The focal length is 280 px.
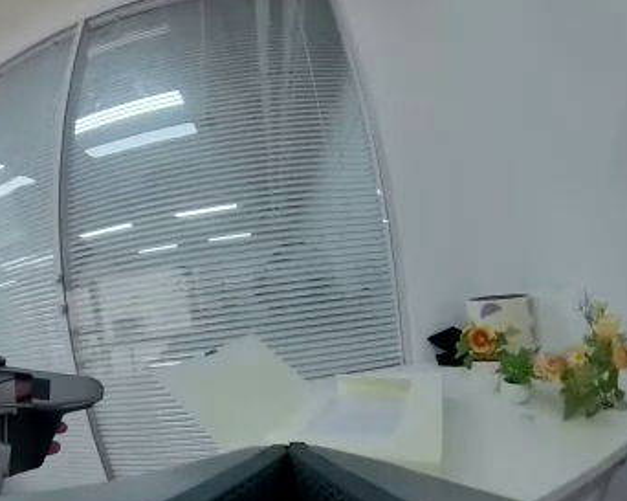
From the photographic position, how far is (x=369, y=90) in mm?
938

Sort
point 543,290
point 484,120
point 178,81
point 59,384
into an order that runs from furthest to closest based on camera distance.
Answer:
1. point 178,81
2. point 484,120
3. point 543,290
4. point 59,384

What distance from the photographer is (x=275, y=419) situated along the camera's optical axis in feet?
1.532

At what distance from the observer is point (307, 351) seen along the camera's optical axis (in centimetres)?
78.6

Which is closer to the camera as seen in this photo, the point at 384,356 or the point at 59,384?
the point at 59,384

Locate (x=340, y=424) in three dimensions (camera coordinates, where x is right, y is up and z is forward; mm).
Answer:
(54, -316, 444)

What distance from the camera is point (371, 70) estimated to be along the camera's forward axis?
0.936m

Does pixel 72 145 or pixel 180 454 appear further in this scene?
pixel 72 145

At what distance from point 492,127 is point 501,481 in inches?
32.52

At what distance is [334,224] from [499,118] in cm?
56.2

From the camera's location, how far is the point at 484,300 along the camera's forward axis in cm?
66.2

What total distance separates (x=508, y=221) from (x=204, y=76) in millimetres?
1073

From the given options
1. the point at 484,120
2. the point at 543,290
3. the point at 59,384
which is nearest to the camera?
the point at 59,384

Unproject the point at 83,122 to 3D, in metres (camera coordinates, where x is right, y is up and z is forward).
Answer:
(-0.821, 0.513, 0.813)

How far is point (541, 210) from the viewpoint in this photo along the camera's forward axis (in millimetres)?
598

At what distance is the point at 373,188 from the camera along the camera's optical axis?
0.907 metres

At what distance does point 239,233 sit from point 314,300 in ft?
0.988

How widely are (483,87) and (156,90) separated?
1.040 metres

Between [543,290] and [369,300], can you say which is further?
[369,300]

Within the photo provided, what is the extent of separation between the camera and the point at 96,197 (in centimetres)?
77.7

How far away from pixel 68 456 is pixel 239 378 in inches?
31.86

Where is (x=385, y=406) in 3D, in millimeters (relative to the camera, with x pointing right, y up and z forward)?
(152, -308, 494)

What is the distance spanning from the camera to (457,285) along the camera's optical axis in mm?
843
